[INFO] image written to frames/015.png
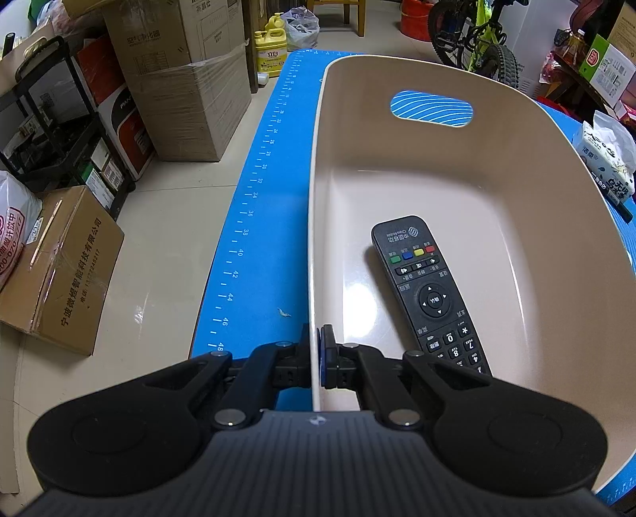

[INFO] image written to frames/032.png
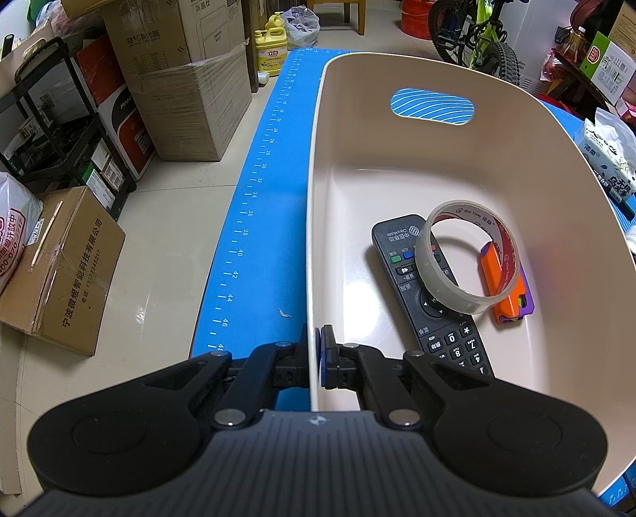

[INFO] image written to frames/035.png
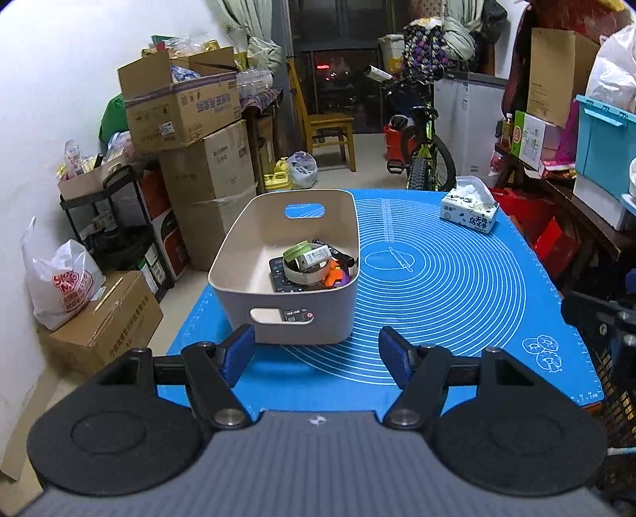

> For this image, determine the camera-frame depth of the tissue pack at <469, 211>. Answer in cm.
61.5 centimetres.
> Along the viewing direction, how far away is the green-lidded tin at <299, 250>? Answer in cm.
48.6 centimetres.
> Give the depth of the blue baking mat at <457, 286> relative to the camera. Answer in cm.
48.6 centimetres.
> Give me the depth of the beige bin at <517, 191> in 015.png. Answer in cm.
23.9 centimetres.
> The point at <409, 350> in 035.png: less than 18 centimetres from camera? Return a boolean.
True
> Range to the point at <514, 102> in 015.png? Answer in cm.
19.8 centimetres.
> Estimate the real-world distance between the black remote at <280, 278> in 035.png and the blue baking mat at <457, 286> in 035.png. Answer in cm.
31.2 centimetres.
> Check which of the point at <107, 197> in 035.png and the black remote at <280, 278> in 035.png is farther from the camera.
The point at <107, 197> in 035.png.
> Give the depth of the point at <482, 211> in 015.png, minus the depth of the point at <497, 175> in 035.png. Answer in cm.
-109.1 centimetres.
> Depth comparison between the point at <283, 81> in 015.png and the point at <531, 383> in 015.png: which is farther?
The point at <283, 81> in 015.png.
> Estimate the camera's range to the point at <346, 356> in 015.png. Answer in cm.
10.3 centimetres.
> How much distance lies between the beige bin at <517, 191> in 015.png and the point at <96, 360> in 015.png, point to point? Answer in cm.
92.4 centimetres.
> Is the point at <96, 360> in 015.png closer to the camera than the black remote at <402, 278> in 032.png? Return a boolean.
False
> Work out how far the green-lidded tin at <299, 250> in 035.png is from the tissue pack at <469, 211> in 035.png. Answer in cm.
40.9 centimetres.
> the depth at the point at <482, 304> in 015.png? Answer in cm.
22.0 centimetres.
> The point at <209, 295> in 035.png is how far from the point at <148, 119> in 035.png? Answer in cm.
76.9 centimetres.
